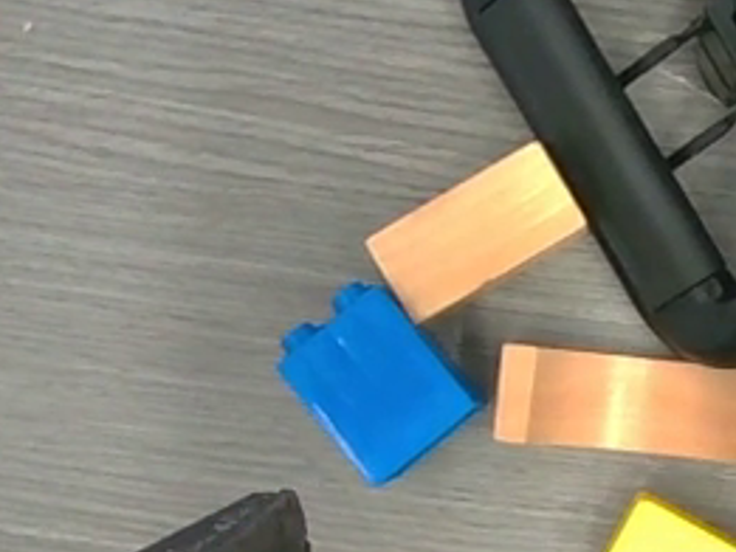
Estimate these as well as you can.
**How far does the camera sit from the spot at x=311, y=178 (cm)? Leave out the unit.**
34.1

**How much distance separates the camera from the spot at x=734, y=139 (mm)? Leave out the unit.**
315

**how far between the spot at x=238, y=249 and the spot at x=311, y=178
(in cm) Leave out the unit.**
2.7

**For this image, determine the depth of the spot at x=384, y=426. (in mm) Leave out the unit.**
299

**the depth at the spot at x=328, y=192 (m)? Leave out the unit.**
0.340

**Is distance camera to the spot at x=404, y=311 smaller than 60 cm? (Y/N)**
Y.

